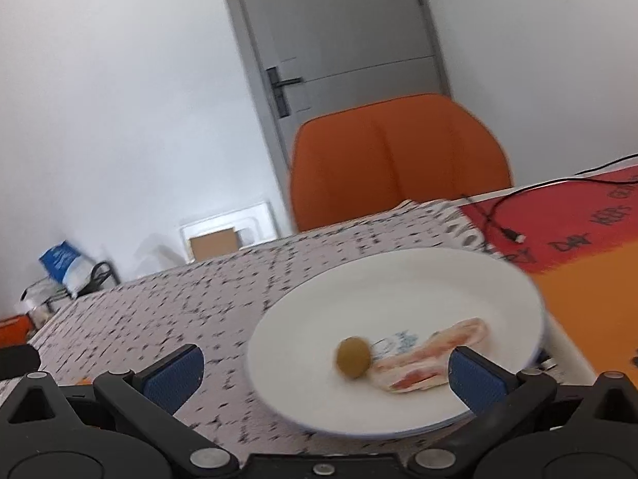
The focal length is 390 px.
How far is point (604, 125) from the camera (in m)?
0.682
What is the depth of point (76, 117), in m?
1.561
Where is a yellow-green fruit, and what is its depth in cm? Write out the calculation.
Pixel: (354, 356)
Opposite edges: (346, 376), (361, 338)
Span in the image = √((361 - 346)² + (376 - 338)²) = 41 px
Physical span ≈ 2.7 cm
Distance from the camera = focal length × physical span / span in the image = 390 × 2.7 / 41 = 25.7 cm
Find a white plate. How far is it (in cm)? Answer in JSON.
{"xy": [396, 298], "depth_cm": 31.7}
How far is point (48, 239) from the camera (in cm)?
178.1
